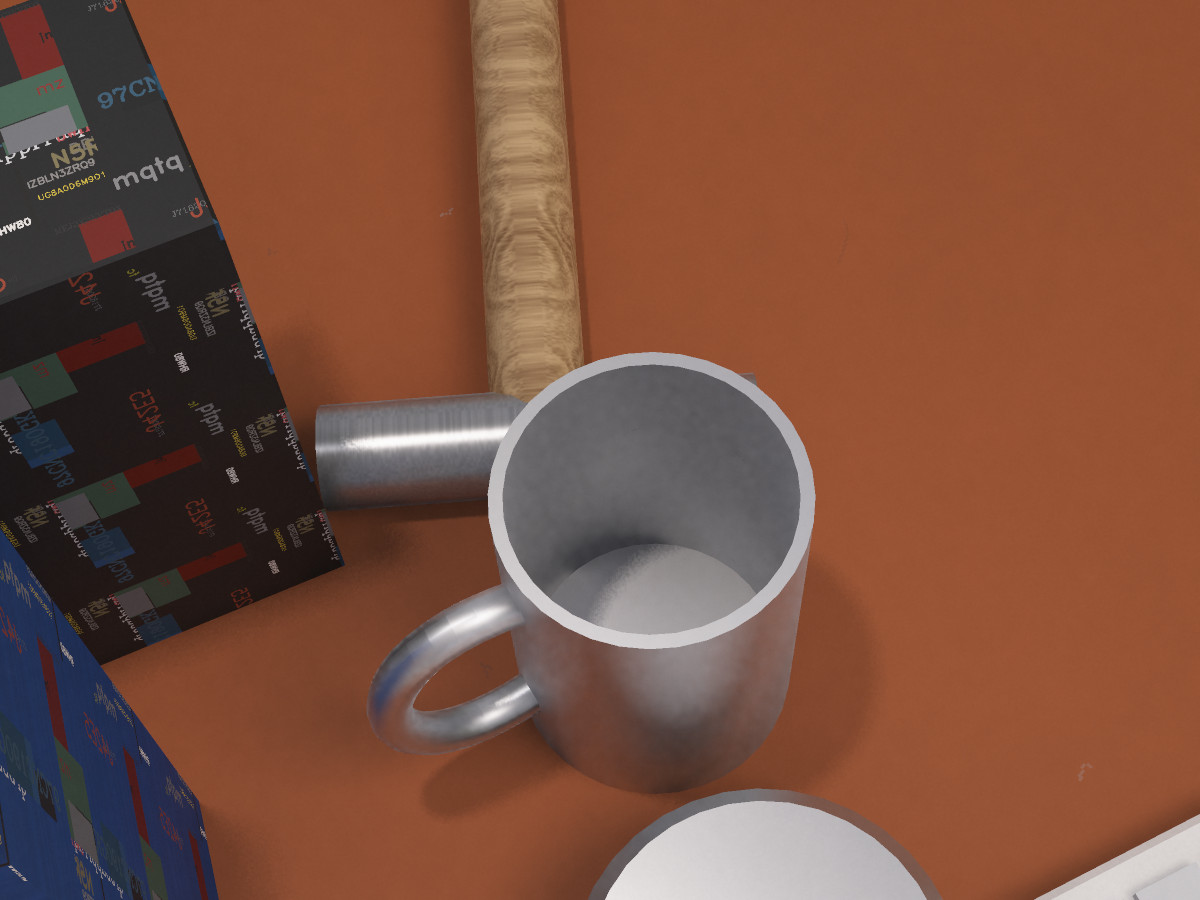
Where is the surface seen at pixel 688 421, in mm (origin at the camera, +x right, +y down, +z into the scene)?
(19, -6, 443)

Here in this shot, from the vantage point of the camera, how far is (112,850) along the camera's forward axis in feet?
1.186

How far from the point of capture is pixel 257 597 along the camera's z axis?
503 mm

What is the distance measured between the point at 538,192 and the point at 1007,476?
142 millimetres

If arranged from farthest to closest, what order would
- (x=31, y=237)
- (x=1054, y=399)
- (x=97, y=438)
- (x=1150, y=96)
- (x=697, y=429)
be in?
(x=1150, y=96)
(x=1054, y=399)
(x=697, y=429)
(x=97, y=438)
(x=31, y=237)

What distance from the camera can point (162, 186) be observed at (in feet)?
1.211

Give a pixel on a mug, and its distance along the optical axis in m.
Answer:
(636, 548), 0.505 m

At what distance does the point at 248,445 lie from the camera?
17.24 inches

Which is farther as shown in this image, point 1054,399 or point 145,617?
point 1054,399

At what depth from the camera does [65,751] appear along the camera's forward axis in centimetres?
34.4

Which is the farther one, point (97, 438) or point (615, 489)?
point (615, 489)

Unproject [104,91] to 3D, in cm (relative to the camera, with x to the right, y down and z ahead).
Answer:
(-9.3, -6.8, 37.9)

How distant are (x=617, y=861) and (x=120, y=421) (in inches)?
5.64

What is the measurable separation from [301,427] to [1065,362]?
20.1 cm

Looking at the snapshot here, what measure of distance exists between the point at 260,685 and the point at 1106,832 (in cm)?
20.7

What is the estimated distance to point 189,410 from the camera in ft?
1.365

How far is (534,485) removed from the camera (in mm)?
442

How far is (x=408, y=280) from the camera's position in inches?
21.54
